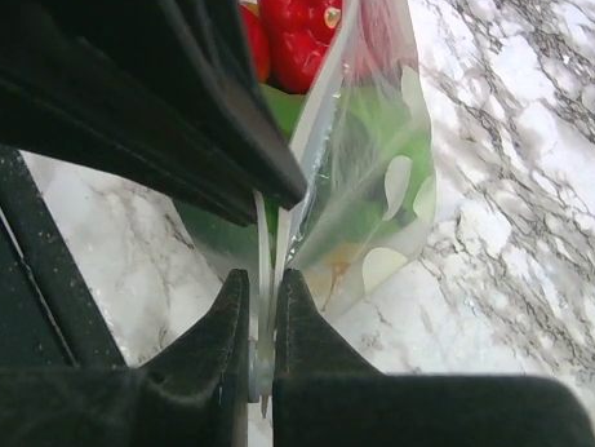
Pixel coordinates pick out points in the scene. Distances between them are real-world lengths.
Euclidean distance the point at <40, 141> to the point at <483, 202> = 33.3 cm
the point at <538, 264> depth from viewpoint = 36.0 cm
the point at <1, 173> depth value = 34.2 cm
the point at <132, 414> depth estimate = 3.6 cm
